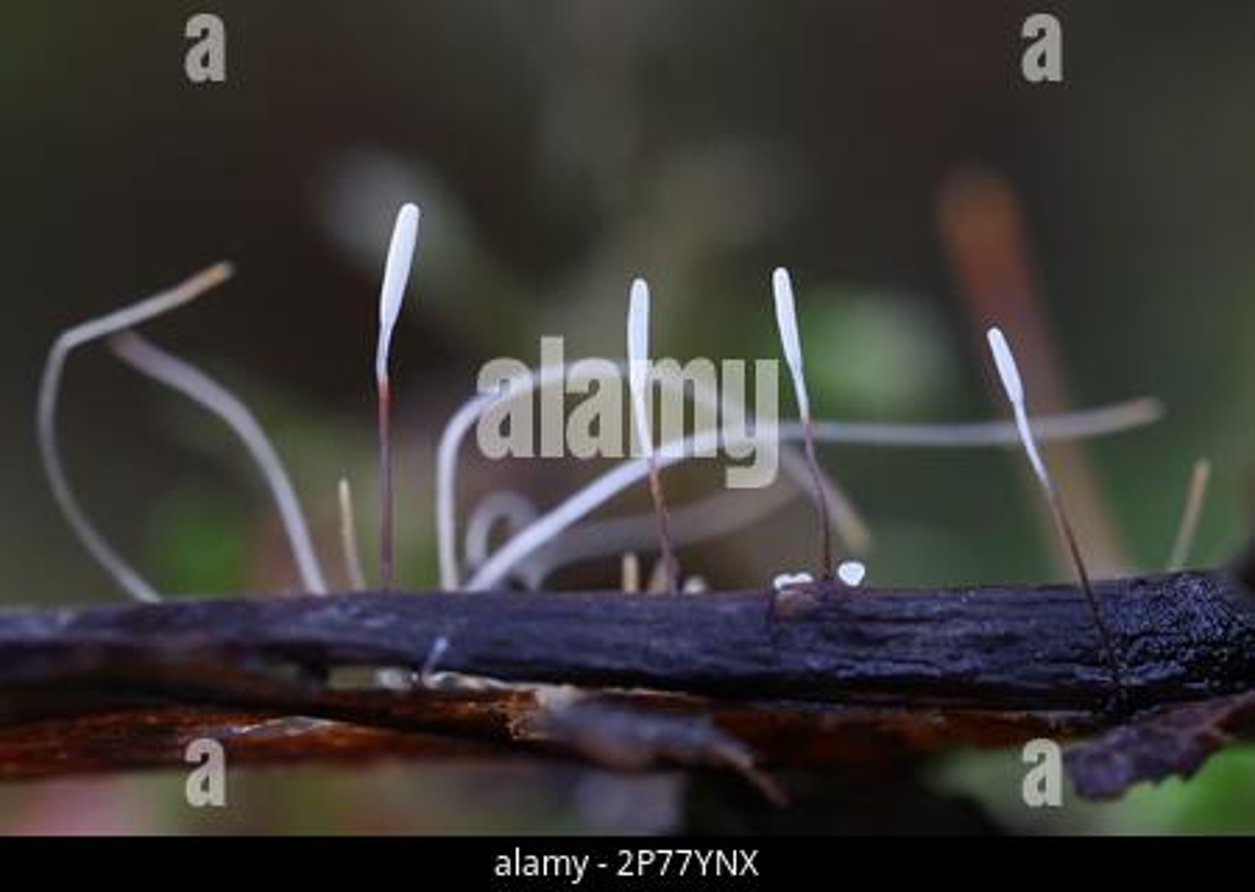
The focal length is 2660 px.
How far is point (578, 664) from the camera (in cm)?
10.4
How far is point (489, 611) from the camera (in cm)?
10.4
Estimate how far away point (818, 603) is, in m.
0.107
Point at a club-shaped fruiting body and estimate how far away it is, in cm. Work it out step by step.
Location: (383, 377)
Endpoints: (380, 581), (405, 204)
Size in the image = sqrt((405 - 380)^2 + (581 - 204)^2) = 378 px
Real size: about 1.6 cm
Distance from the camera = focal length * real size / size in the image = 2660 * 1.6 / 378 = 11.3 cm
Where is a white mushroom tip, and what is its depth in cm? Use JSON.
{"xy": [397, 280], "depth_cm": 11.5}
